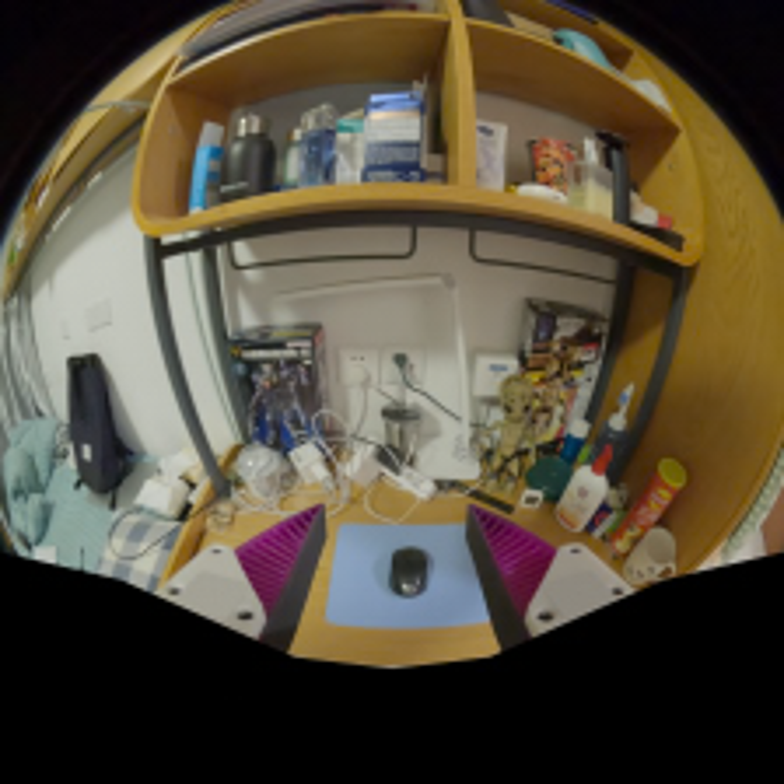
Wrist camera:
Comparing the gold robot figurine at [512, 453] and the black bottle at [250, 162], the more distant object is the gold robot figurine.
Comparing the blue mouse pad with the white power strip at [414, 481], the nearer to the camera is the blue mouse pad.
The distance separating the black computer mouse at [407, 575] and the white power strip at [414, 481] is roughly 8.4 inches.
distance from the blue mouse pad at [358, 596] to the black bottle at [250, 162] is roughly 25.1 inches
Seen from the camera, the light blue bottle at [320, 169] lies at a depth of 11.2 inches.
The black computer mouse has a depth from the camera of 16.0 inches.
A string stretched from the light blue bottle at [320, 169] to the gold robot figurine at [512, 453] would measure 23.6 inches.
